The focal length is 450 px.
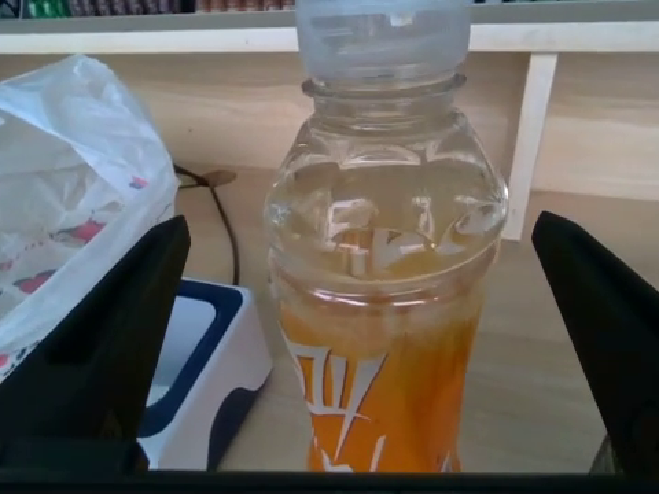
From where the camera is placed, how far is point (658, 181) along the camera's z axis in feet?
1.40

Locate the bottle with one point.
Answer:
(383, 275)

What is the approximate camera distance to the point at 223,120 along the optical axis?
56.1 centimetres

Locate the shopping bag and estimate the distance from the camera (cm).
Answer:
(6,206), 48.2 cm

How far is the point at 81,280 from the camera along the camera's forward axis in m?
0.28

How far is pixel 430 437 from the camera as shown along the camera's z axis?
0.500ft

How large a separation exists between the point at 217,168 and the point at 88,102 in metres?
0.24

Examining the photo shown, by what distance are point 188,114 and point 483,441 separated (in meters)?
0.50

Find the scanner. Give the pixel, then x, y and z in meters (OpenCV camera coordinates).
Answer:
(203, 349), at (-0.061, 0.050, 0.219)

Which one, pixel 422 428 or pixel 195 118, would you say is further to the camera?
pixel 195 118

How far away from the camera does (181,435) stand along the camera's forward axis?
0.19 meters

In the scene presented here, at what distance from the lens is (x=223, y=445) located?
23.5 centimetres

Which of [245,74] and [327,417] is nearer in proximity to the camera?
[327,417]

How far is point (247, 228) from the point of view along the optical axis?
456 millimetres

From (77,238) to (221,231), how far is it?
0.480 feet

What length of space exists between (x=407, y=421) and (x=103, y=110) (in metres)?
0.32

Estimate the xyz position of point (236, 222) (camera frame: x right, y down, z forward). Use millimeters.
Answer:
(-96, -25, 465)

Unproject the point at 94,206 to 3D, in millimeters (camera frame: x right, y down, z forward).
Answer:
(-258, -44, 491)

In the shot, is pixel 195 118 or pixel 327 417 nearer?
pixel 327 417

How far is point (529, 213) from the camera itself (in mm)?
434
